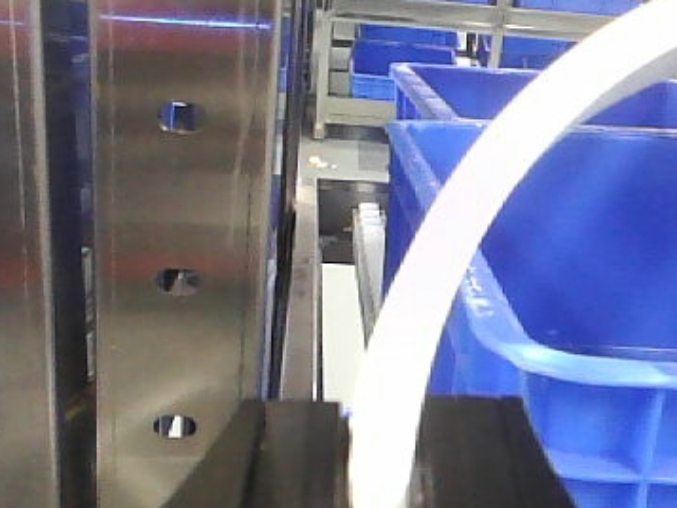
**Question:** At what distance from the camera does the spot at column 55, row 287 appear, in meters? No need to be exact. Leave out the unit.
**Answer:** 0.27

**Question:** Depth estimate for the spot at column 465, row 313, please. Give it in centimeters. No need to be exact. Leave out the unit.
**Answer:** 29

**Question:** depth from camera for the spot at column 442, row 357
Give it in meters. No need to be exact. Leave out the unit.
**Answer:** 0.36

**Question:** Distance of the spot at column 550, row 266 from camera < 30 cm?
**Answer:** no

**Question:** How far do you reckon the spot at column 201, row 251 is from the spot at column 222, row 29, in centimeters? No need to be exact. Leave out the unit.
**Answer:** 6

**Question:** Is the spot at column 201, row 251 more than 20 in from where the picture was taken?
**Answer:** no

